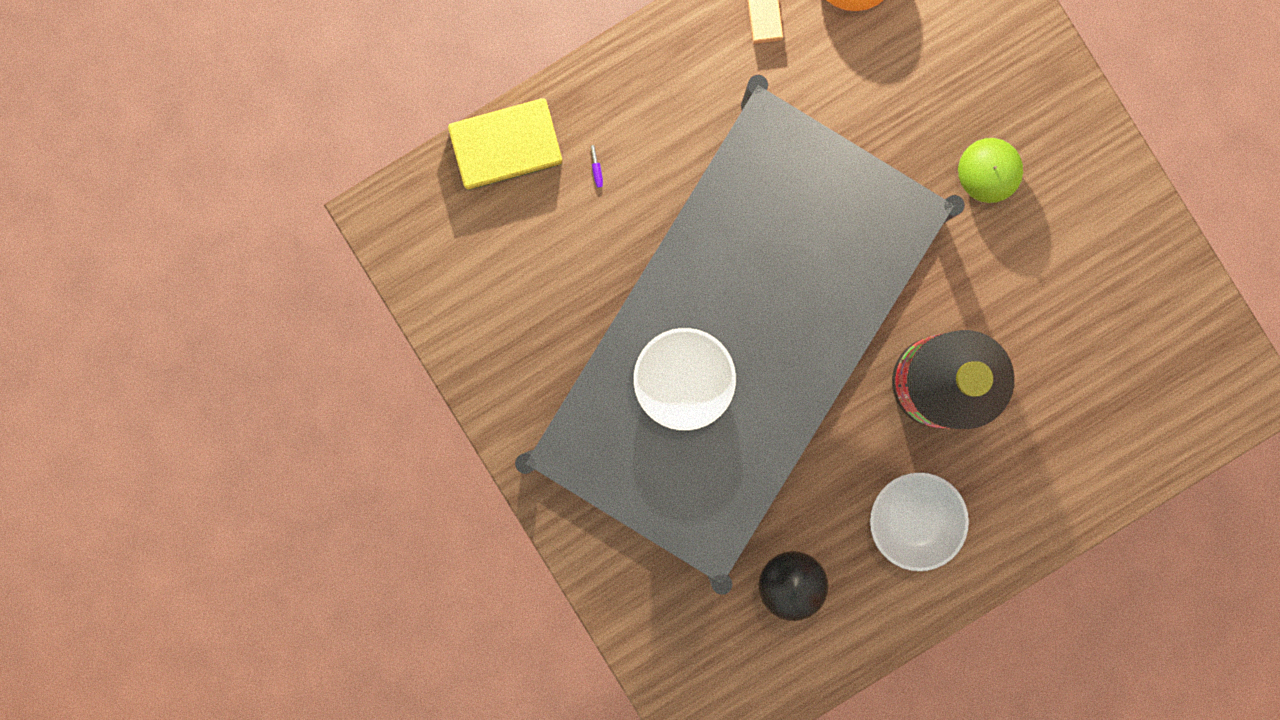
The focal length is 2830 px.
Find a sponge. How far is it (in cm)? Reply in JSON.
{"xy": [505, 144], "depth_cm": 270.9}
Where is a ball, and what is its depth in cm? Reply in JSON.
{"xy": [793, 586], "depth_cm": 266.8}
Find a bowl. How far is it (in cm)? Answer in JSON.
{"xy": [919, 521], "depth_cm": 273.2}
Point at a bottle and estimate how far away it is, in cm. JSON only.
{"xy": [954, 380], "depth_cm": 244.9}
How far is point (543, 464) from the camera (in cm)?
255.9
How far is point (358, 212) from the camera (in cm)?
274.1
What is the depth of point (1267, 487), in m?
3.51
